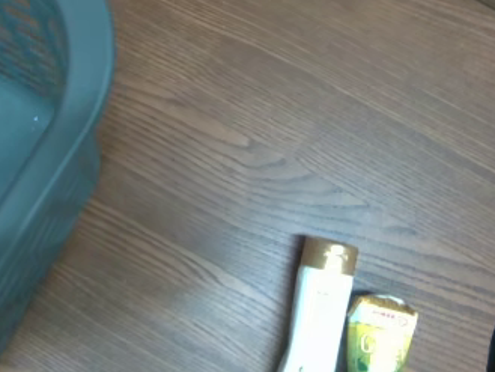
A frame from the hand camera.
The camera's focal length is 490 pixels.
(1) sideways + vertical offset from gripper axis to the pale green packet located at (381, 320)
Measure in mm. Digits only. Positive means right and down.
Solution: +134, +232
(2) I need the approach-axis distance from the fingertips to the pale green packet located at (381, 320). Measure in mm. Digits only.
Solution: 247
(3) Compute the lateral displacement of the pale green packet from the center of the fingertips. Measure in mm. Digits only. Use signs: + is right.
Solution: +134
